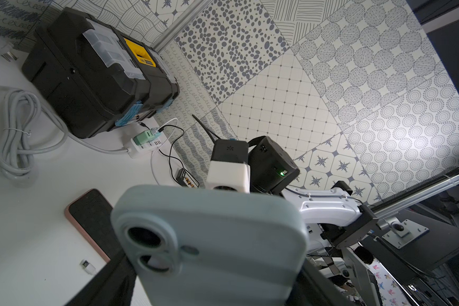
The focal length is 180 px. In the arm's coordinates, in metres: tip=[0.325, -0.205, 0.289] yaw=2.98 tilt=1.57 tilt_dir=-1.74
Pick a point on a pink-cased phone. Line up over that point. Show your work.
Pink-cased phone: pixel (89, 219)
Where the gripper would land: below the picture
Gap right in the picture ≈ -0.006 m
Gap up in the picture ≈ 0.165 m
Picture right, in the arm's axes = (cos(yaw), sin(yaw)) = (cos(2.98), sin(2.98)) = (-0.987, 0.161)
Picture up, in the arm's axes = (-sin(yaw), cos(yaw)) = (-0.161, -0.987)
Move = gap right × picture right + gap up × picture up = -0.006 × (-0.987, 0.161) + 0.165 × (-0.161, -0.987) = (-0.021, -0.164) m
Target = tip + move = (0.325, -0.205) + (-0.021, -0.164) = (0.304, -0.369) m
Length of the move = √((-0.021)² + (-0.164)²) = 0.165 m
Already lined up (within 0.02 m)? 0.165 ≥ 0.02, so no
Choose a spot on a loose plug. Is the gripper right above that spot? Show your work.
Loose plug: pixel (88, 266)
Where the gripper would land: below the picture
Gap right in the picture ≈ 0.036 m
Gap up in the picture ≈ 0.110 m
Picture right, in the arm's axes = (cos(yaw), sin(yaw)) = (cos(2.98), sin(2.98)) = (-0.987, 0.161)
Picture up, in the arm's axes = (-sin(yaw), cos(yaw)) = (-0.161, -0.987)
Move = gap right × picture right + gap up × picture up = 0.036 × (-0.987, 0.161) + 0.110 × (-0.161, -0.987) = (-0.053, -0.103) m
Target = tip + move = (0.325, -0.205) + (-0.053, -0.103) = (0.272, -0.308) m
Length of the move = √((-0.053)² + (-0.103)²) = 0.116 m
Lined up (within 0.02 m)? 0.116 ≥ 0.02, so no
